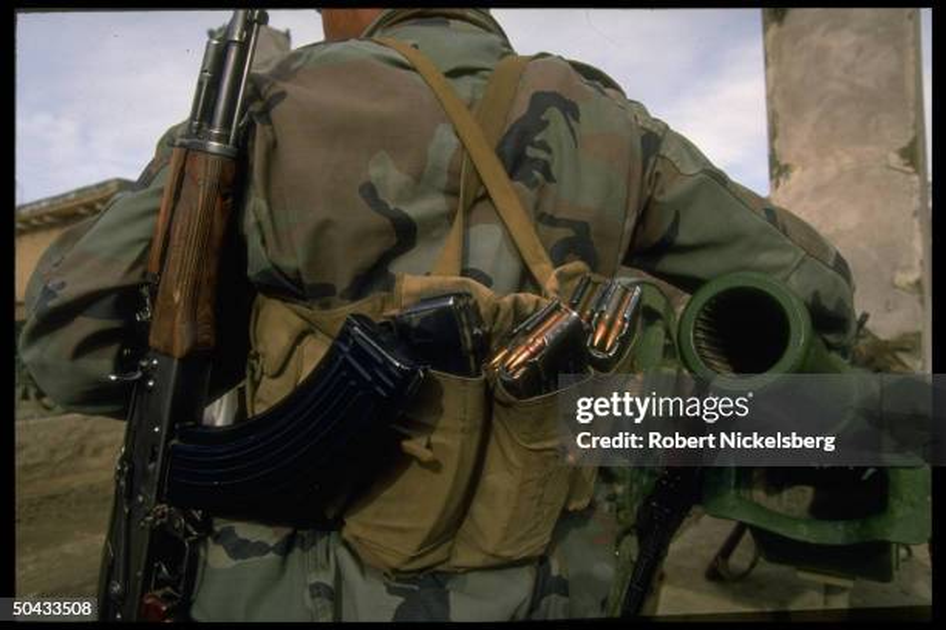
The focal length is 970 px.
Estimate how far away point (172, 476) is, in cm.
88.5
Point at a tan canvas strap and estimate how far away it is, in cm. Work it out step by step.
Pixel: (481, 164)
Edges: (385, 37), (549, 278)
Apparent span = √((549 − 385)² + (278 − 37)²) = 292 px
Physical span ≈ 25.2 cm
Depth = focal length × physical span ÷ apparent span = 970 × 25.2 ÷ 292 = 83.7 cm
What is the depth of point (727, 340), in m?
0.946
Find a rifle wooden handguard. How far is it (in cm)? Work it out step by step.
Pixel: (190, 250)
Edges: (176, 357), (203, 152)
Apparent span = √((203 − 176)² + (357 − 152)²) = 207 px
Physical span ≈ 18.4 cm
Depth = focal length × physical span ÷ apparent span = 970 × 18.4 ÷ 207 = 86.2 cm
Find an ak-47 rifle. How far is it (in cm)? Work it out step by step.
Pixel: (178, 343)
Edges: (132, 616), (234, 14)
Apparent span = √((234 − 132)² + (616 − 14)²) = 611 px
Physical span ≈ 55.7 cm
Depth = focal length × physical span ÷ apparent span = 970 × 55.7 ÷ 611 = 88.4 cm
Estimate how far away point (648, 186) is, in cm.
93.1
